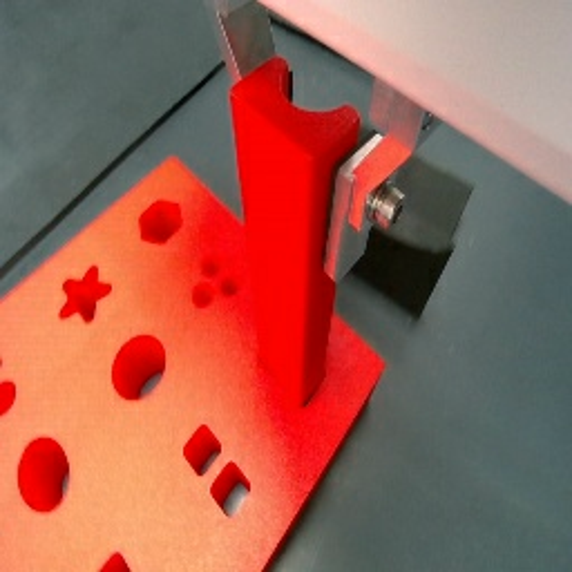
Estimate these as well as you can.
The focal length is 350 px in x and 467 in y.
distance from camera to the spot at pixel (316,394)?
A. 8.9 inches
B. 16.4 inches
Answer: A. 8.9 inches
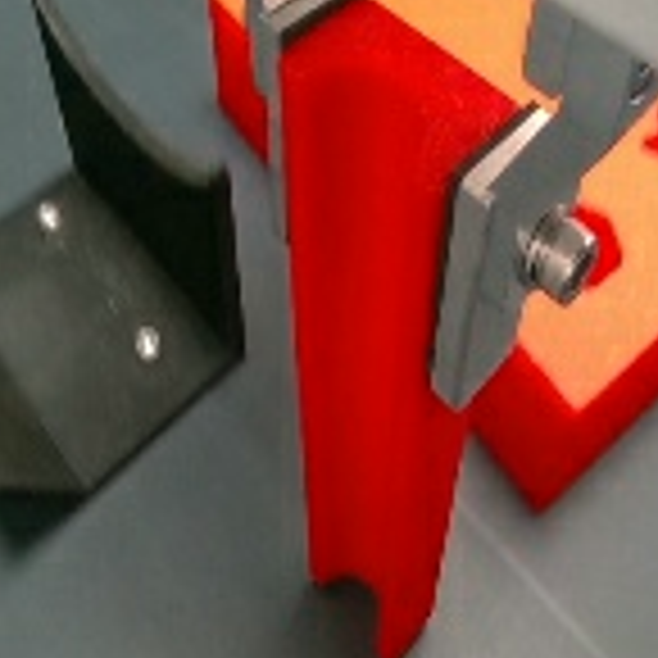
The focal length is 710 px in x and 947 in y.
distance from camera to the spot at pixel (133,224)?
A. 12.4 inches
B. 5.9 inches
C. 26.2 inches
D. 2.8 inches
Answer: A. 12.4 inches
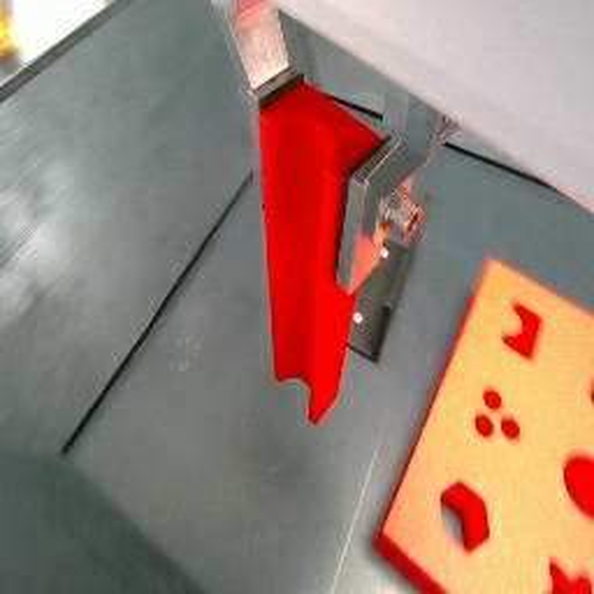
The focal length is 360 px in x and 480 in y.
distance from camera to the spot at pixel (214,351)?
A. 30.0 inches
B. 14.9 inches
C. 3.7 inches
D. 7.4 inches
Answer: B. 14.9 inches
